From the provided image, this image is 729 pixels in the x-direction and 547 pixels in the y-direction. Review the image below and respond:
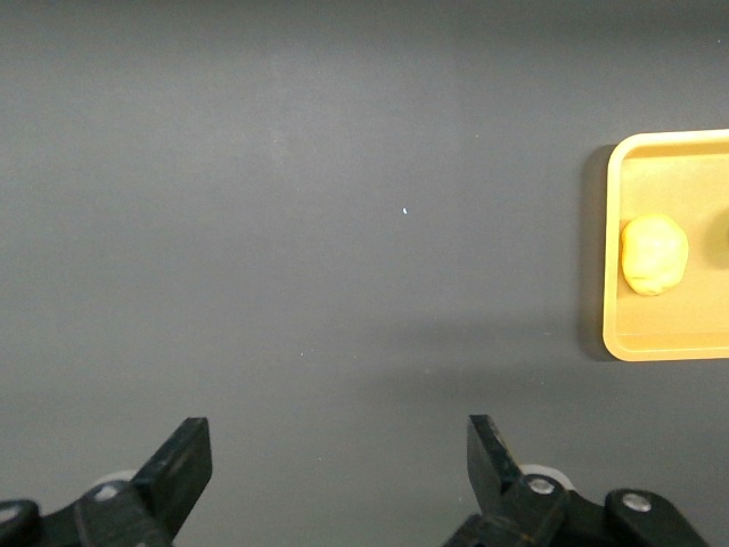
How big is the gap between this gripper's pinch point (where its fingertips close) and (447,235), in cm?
40.4

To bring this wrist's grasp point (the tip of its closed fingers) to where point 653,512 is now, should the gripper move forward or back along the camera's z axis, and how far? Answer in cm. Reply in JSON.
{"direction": "back", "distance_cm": 7.1}

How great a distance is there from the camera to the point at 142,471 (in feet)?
0.384

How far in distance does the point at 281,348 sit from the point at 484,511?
46.6 centimetres

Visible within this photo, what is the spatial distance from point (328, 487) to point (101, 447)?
31.1cm

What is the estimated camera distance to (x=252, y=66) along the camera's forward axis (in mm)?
513

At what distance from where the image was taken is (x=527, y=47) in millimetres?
502

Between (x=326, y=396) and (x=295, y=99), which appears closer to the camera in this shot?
(x=295, y=99)

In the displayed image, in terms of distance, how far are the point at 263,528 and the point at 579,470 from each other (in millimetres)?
432

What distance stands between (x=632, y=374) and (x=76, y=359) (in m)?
0.718

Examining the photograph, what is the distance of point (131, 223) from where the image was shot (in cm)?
54.4

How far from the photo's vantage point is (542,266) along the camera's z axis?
539 millimetres

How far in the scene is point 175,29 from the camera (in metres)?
0.509

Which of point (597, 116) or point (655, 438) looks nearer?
point (597, 116)

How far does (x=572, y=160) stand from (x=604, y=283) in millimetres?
155

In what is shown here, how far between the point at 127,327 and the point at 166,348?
57 millimetres

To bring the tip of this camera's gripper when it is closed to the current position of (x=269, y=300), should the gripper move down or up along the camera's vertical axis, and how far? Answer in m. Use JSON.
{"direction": "up", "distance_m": 0.035}

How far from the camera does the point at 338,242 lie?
54.1 cm

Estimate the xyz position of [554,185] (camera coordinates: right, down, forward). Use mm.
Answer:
(222, -111, 524)

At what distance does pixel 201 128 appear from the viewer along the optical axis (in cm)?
52.5

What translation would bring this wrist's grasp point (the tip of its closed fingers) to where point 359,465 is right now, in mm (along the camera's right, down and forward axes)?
(-1, 186, 420)

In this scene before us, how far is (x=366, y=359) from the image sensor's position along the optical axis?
56.2cm

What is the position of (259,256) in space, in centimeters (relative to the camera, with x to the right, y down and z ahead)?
(-13.5, -2.6, 54.6)

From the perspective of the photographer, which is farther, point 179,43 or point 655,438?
point 655,438

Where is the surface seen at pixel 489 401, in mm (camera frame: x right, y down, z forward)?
(156, 159, 566)
